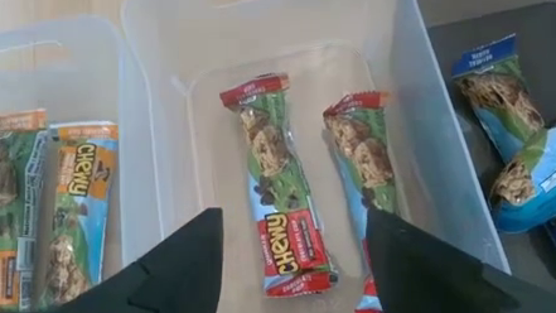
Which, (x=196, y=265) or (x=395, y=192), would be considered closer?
(x=196, y=265)

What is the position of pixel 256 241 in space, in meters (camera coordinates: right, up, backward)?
(-0.013, -0.049, -0.236)

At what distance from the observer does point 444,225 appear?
8.88 inches

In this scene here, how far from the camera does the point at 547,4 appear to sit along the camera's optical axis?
26.7cm

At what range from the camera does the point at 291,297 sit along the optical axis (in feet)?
0.741

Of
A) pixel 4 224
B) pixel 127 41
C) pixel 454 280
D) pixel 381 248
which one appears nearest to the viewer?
pixel 454 280

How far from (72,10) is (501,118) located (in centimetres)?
29.8

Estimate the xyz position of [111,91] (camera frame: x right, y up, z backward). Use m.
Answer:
(-0.113, 0.044, -0.274)

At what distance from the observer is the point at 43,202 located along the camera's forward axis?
0.248 metres

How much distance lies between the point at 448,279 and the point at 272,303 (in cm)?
16.9

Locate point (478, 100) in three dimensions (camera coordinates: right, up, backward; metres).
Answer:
(0.113, 0.032, -0.238)

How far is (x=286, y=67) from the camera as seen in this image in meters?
0.270

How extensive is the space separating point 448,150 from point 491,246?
0.045 m

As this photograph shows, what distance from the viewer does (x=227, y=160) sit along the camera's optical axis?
0.831ft

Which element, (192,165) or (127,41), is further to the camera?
(192,165)

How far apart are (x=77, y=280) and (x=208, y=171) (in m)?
0.095

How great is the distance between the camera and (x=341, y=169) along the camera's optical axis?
0.755 ft

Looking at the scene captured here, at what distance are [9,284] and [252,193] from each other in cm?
14.4

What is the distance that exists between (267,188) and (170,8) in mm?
111

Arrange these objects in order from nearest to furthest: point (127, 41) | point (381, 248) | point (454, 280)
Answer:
point (454, 280) → point (381, 248) → point (127, 41)

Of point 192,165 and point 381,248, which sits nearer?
point 381,248

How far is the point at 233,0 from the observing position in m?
0.236

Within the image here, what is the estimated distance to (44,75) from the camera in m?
0.261
